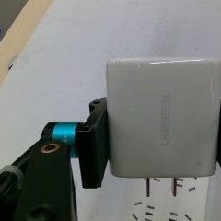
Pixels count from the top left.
farthest of the point at (95, 39) and the charger at pixel (163, 122) ... The point at (95, 39).
the point at (196, 122) distance from viewpoint ... 0.082 m.
the point at (63, 147) vs the point at (161, 52) nearer ... The point at (63, 147).
